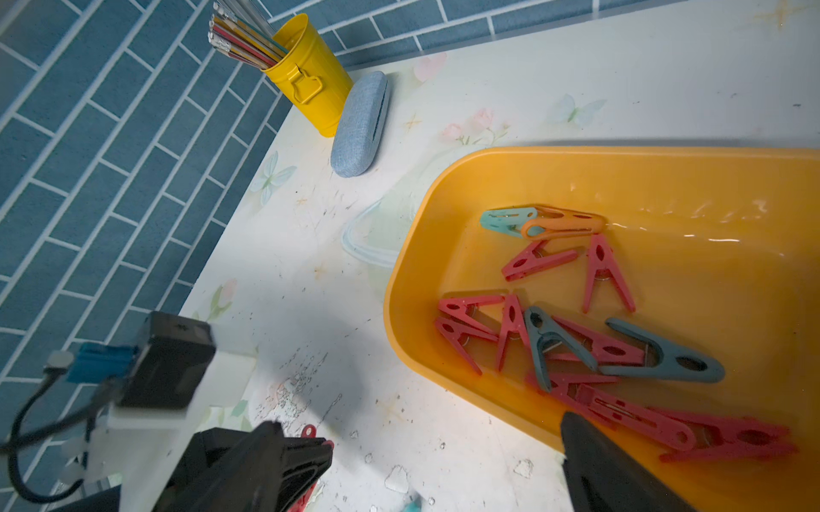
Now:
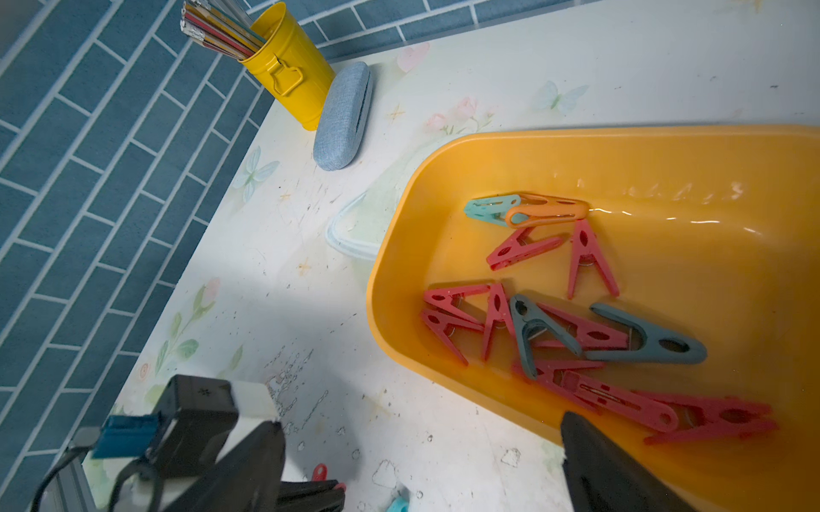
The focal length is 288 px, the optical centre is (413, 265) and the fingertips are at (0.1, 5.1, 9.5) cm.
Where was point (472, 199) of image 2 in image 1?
[488, 209]
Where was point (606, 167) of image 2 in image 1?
[623, 184]
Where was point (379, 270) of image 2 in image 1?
[396, 277]
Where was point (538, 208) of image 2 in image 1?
[554, 221]
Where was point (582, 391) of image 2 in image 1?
[597, 405]
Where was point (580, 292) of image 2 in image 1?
[595, 306]
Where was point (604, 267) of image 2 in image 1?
[621, 282]
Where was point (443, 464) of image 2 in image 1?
[456, 472]
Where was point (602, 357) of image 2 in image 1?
[618, 372]
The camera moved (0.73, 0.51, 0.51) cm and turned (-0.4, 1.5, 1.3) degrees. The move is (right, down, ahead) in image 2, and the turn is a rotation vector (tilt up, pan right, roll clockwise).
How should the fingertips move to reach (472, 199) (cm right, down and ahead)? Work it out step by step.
Match in image 1: (488, 209)
Lens distortion: small
Corrected for the turn = (488, 209) rotated by (0.4, -1.5, -1.3) degrees = (479, 206)
Disparity in x = 479 - 472 = 7 px, too small to triangulate
Estimated depth ~ 26.4 cm
Right of the camera ~ 5.4 cm
Down from the camera ~ -5.7 cm
From the fingertips = (right, down, depth) - fingertips = (5.4, -5.7, 26.4) - (0.1, 5.1, 9.5) = (5.3, -10.8, 16.9) cm
Between the fingers? no
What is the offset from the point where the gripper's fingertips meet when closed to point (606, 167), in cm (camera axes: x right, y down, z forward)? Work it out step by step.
Match in image 1: (623, 184)
Lens distortion: small, but non-square pixels can throw off triangulation
Estimated depth ~ 19.1 cm
Right of the camera ~ 12.8 cm
Down from the camera ~ -6.1 cm
From the fingertips = (right, down, depth) - fingertips = (12.8, -6.1, 19.1) - (0.1, 5.1, 9.5) = (12.7, -11.2, 9.6) cm
Between the fingers? no
